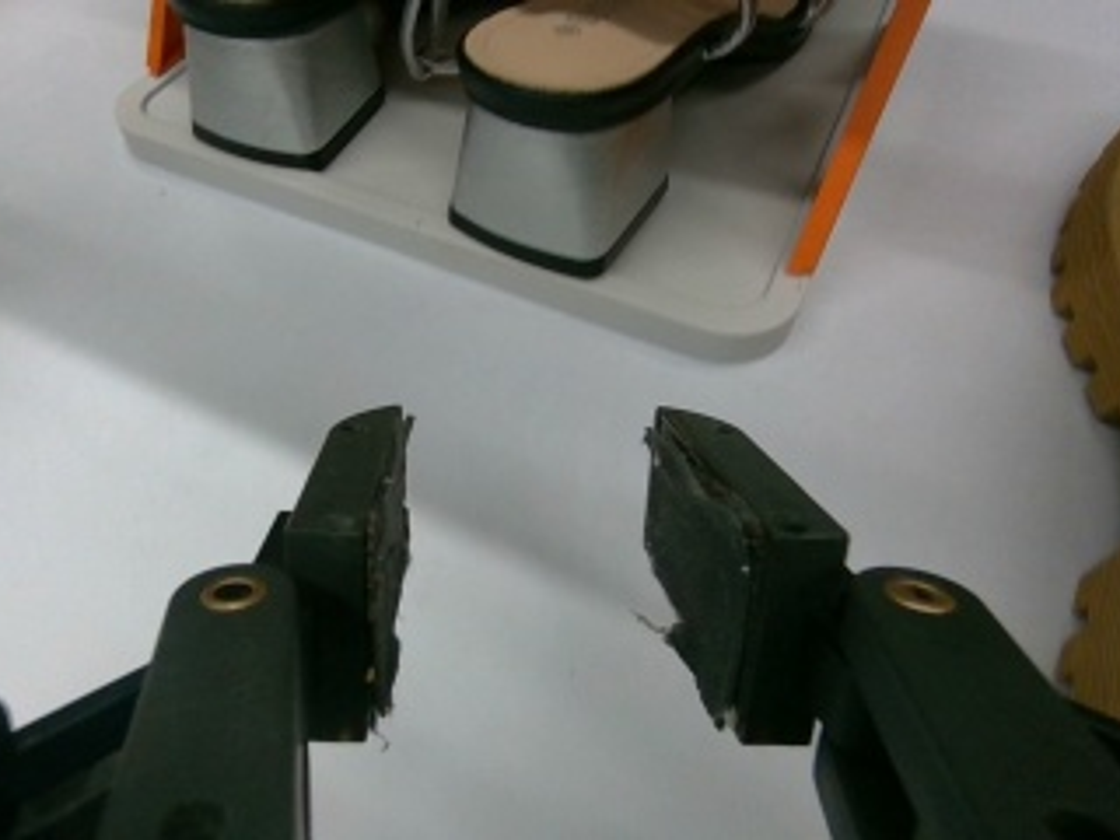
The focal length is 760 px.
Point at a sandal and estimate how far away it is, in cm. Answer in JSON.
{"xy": [285, 64], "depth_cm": 22.5}
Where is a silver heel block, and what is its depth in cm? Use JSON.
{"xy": [558, 190], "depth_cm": 19.3}
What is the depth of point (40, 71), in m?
0.305
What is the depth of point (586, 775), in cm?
15.0
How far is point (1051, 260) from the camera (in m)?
0.226
